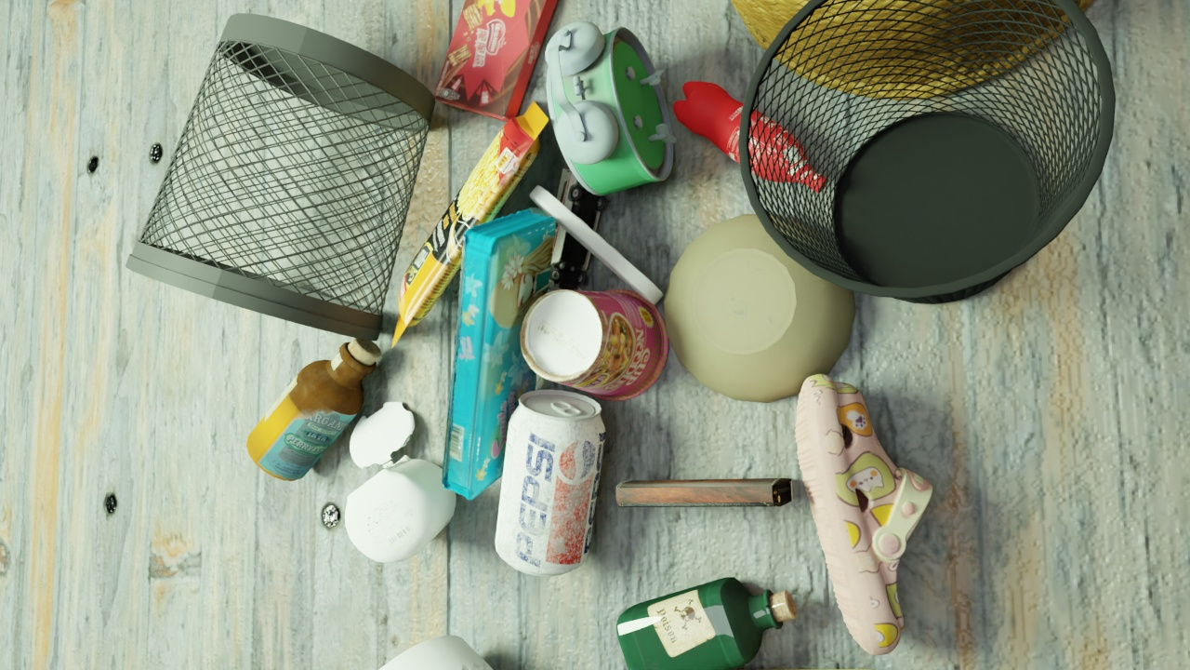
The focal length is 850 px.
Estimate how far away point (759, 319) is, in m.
0.64
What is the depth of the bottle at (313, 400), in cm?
82.4
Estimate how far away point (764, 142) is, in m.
0.66
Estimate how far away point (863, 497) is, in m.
0.57
